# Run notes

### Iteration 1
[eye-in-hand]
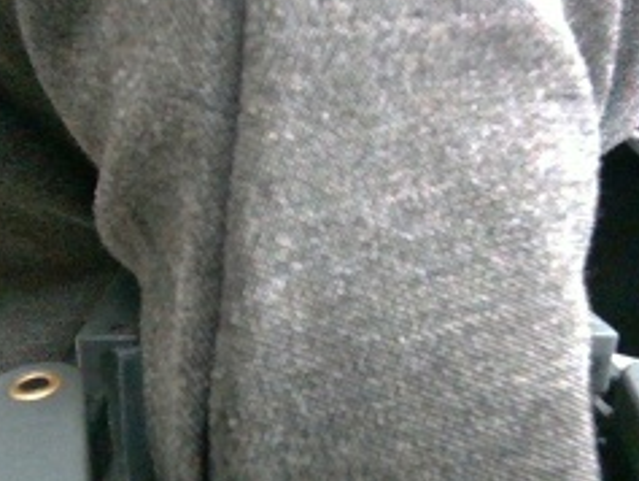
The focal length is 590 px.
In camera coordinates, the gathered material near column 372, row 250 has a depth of 5.9 cm.

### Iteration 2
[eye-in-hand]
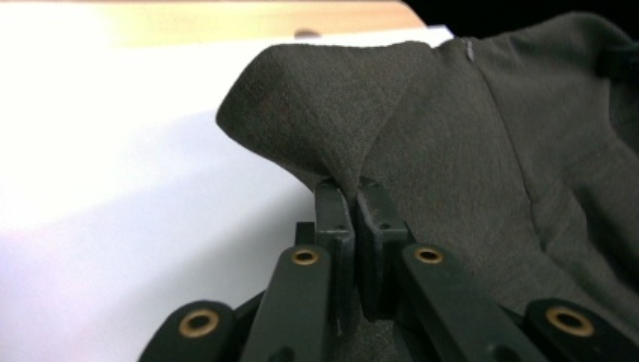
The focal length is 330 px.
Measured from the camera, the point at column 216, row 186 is 25.6 cm away.

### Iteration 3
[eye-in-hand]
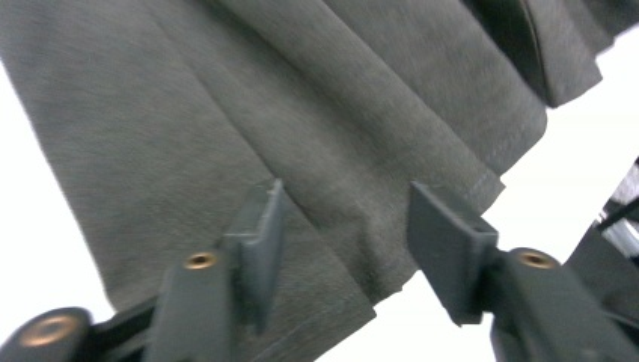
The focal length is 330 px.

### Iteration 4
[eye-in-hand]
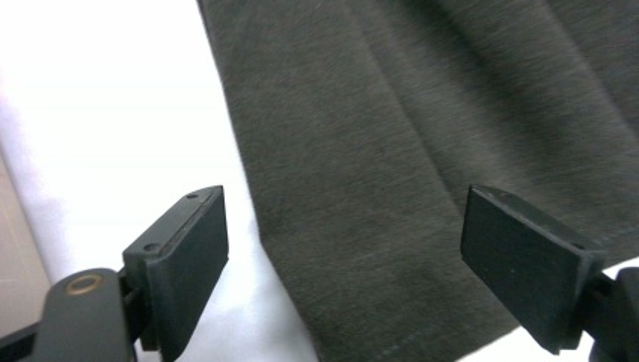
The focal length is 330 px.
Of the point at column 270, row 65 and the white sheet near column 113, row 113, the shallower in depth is the white sheet near column 113, row 113.
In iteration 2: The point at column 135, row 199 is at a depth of 22.9 cm.
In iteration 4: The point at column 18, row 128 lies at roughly 12.1 cm from the camera.
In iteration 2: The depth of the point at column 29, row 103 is 23.8 cm.
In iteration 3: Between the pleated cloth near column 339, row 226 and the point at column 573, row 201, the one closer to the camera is the pleated cloth near column 339, row 226.
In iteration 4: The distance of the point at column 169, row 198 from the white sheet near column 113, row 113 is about 4.1 cm.
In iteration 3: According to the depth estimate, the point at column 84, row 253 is 11.8 cm from the camera.
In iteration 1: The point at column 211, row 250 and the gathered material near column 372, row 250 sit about 1.7 cm from each other.
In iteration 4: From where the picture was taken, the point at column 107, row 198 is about 12.3 cm away.
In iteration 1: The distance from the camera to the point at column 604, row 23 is 7.2 cm.
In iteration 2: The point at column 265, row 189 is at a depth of 27.1 cm.
